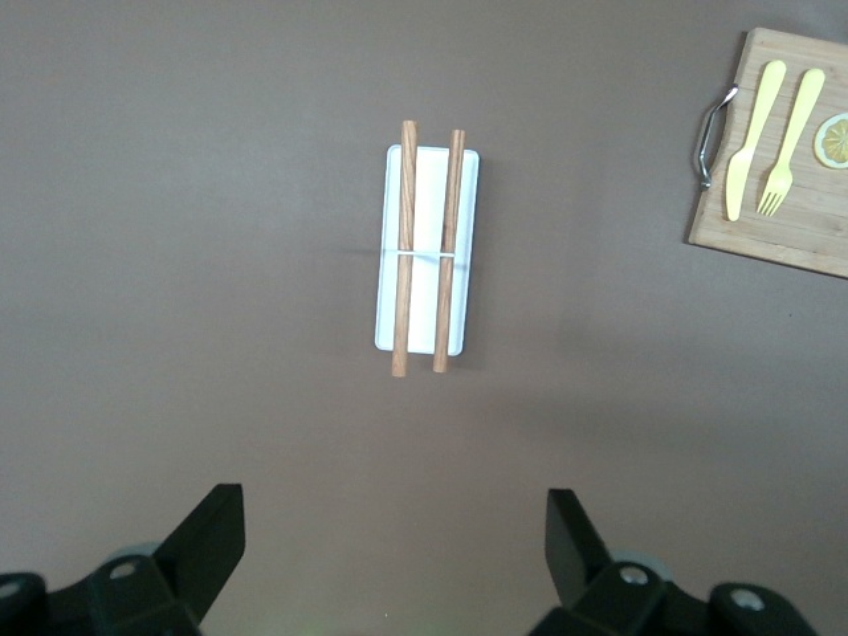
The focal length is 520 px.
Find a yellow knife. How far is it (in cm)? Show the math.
Pixel: (775, 69)
Endpoints: (726, 212), (776, 59)
Size in pixels = sqrt((776 - 726)**2 + (212 - 59)**2) = 161 px
Physical size ~ 16.9 cm
Depth = focal length * physical size / size in pixels = 520 * 16.9 / 161 = 54.6 cm
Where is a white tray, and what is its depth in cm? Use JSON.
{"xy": [431, 162], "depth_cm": 58.6}
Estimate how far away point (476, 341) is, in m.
0.63
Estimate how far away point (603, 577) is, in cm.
10.7
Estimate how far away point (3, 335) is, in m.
0.64
